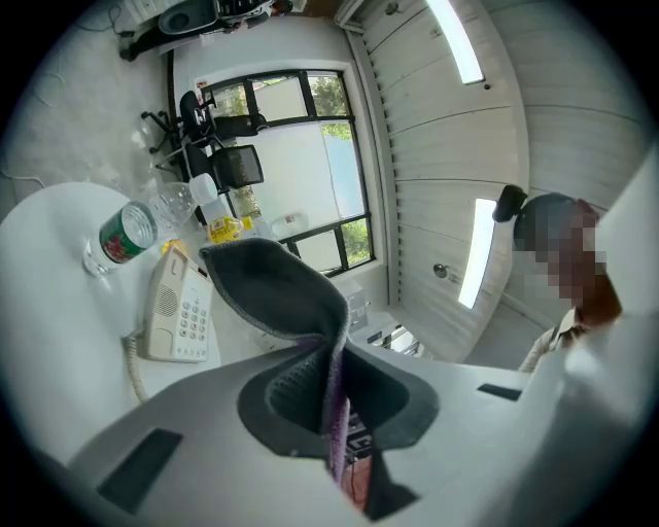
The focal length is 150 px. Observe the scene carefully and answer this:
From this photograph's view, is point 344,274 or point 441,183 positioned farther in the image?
point 344,274

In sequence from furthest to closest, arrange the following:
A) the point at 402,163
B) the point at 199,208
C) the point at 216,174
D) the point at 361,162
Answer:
1. the point at 361,162
2. the point at 402,163
3. the point at 199,208
4. the point at 216,174

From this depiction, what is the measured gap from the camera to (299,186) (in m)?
2.266

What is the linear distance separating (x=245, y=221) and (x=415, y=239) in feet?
8.776

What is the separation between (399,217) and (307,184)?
169.2 centimetres

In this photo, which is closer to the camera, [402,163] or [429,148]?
[429,148]

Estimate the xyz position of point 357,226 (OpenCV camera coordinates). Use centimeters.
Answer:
(48.8, -74.8, 290.8)

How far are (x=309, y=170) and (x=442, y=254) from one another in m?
2.425

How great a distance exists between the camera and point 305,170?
2.192 metres

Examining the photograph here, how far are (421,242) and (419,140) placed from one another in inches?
60.20

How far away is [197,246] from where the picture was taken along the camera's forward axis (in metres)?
1.442

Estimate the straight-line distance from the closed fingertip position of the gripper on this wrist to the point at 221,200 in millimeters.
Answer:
2242

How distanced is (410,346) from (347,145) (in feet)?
25.331

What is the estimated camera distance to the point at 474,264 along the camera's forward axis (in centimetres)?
126.5

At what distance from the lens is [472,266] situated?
1295 mm

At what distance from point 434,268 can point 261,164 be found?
2.822 m

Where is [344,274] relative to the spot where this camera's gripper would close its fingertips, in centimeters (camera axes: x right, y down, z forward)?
(22.7, 12.0, 291.8)

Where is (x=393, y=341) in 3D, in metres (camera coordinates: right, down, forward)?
(2.293, 2.838, 5.228)

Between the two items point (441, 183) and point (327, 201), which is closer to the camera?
point (441, 183)

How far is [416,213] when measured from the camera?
219.9cm

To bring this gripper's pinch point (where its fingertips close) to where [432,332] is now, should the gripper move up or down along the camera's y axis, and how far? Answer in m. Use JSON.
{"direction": "down", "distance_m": 1.303}

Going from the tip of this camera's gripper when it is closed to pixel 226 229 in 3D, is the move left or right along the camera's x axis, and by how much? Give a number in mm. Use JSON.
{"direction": "left", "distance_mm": 247}

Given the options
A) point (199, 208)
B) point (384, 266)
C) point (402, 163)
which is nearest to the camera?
point (199, 208)

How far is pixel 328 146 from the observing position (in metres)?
2.158

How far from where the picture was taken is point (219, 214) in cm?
165.2

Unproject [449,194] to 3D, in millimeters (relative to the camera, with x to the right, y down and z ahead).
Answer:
(1458, -896, 1557)

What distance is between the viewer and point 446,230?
1.809 meters
